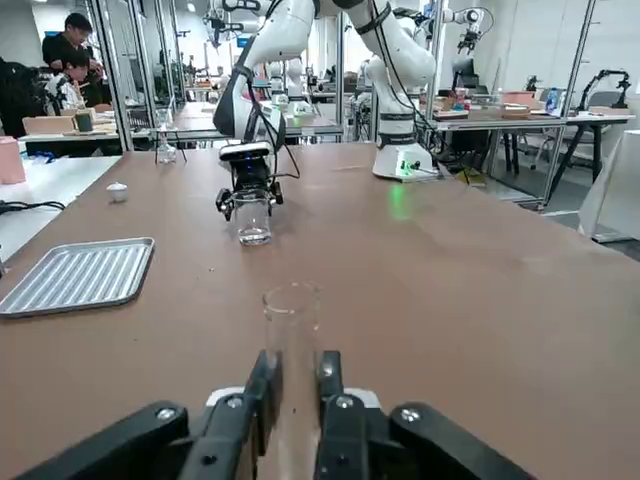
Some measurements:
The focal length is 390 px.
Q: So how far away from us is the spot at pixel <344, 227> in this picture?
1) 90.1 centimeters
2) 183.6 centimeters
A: 1
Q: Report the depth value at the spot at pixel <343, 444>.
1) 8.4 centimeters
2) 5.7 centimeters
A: 1
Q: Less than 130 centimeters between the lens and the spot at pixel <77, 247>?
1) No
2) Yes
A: 2
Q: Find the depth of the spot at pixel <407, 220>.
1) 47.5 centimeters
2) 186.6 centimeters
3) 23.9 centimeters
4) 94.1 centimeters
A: 4
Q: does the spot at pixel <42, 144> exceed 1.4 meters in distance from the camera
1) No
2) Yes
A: 2
